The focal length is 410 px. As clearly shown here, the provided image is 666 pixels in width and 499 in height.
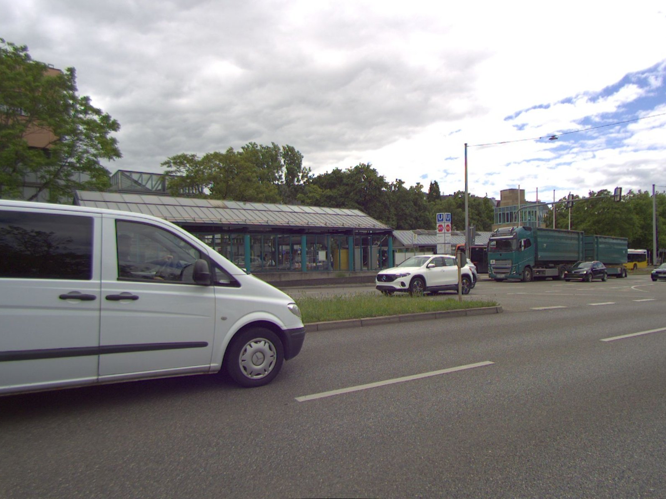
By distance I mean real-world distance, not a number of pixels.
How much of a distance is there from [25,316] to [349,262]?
891 inches

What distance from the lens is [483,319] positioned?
355 inches

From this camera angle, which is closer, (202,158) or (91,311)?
(91,311)

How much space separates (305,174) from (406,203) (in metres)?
18.0

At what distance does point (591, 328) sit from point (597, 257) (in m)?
33.2

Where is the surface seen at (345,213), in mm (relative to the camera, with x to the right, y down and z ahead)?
(882, -2349, 28302)

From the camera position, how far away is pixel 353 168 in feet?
216

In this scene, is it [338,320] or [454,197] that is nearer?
[338,320]

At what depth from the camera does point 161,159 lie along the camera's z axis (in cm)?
2858

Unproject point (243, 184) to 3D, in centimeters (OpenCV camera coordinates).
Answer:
(-791, -548, 3631)

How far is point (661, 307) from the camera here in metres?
11.5

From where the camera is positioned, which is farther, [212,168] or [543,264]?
[543,264]

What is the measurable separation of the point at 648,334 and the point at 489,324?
282 cm

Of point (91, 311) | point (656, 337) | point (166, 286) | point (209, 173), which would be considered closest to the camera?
point (91, 311)

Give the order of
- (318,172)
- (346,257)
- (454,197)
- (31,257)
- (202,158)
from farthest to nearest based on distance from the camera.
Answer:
(454,197) > (318,172) > (202,158) > (346,257) > (31,257)

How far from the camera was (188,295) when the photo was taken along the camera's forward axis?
4.23 metres

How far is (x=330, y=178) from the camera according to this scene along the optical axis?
69.7 metres

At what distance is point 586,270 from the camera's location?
29009 millimetres

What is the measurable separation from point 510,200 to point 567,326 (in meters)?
58.9

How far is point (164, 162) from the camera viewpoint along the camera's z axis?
2877 cm

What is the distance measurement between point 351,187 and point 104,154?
1745 inches

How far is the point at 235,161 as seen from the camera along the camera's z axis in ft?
103

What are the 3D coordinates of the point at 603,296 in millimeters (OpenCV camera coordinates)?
(9387, 1581, 14091)
